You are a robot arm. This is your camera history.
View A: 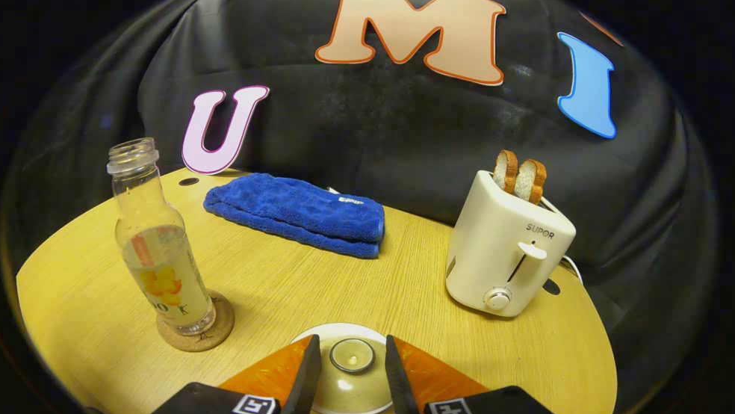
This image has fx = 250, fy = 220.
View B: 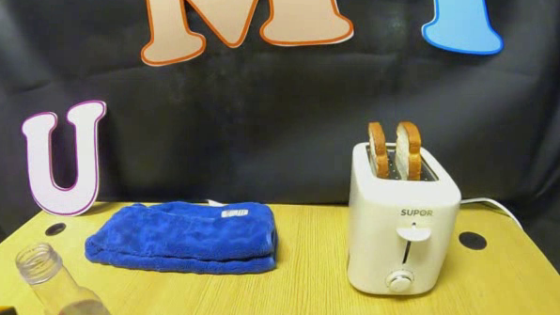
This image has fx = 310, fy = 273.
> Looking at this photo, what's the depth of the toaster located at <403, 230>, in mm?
Roughly 299 mm
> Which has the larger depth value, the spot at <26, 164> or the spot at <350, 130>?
The spot at <26, 164>
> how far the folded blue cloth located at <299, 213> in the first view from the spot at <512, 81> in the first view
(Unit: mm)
Roughly 502 mm
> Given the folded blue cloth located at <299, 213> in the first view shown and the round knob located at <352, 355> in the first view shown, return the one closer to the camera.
The round knob
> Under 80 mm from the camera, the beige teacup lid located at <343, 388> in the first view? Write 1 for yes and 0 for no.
0
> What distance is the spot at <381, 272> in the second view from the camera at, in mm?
Roughly 328 mm
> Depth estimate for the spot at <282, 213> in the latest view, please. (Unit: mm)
Roughly 595 mm
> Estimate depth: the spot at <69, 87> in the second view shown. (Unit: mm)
Roughly 585 mm
